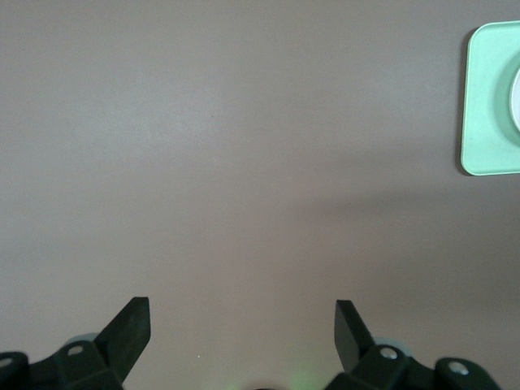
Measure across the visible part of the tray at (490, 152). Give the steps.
True size ≈ 26.6 cm
Edge pixels: (490, 23), (490, 174)
Apparent size = 174 - 23 = 151 px
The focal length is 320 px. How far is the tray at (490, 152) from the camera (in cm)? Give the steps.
Depth = focal length · true size / apparent size = 320 · 26.6 / 151 = 56.4 cm
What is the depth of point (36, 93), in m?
0.578
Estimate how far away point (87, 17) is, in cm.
55.3
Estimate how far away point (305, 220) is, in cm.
61.8
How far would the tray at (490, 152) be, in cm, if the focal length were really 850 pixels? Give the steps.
Depth = focal length · true size / apparent size = 850 · 26.6 / 151 = 149.7 cm
